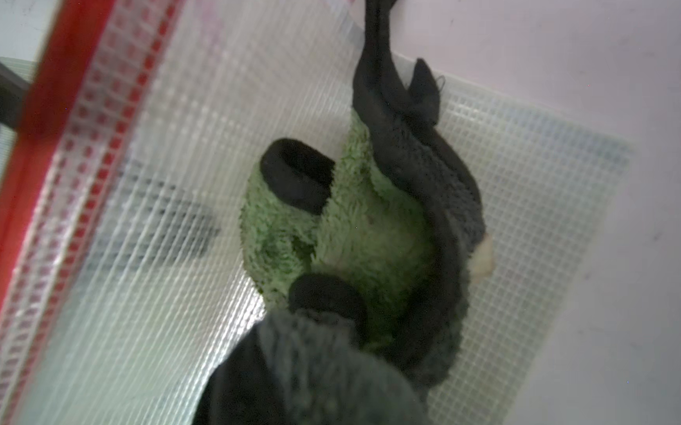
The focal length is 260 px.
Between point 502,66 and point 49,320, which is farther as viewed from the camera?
point 502,66

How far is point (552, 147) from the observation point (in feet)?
0.281

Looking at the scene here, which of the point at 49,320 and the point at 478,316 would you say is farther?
the point at 478,316

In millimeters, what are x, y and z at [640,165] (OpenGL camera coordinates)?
(92, 13, -80)

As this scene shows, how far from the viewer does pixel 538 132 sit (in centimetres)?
8.6

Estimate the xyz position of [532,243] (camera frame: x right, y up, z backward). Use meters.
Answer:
(0.063, -0.009, -0.086)

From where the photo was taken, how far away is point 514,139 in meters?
0.088

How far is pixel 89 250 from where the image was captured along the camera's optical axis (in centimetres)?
6.3

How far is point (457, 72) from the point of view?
9.2 centimetres

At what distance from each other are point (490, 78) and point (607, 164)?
0.044 m

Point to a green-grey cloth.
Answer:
[371, 235]

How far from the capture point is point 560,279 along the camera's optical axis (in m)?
0.084

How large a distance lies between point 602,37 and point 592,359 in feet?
0.312

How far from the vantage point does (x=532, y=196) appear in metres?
0.087

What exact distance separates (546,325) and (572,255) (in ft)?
0.073

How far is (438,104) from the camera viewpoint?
0.292 ft

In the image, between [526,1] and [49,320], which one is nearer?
[49,320]

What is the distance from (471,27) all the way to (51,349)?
0.487 feet
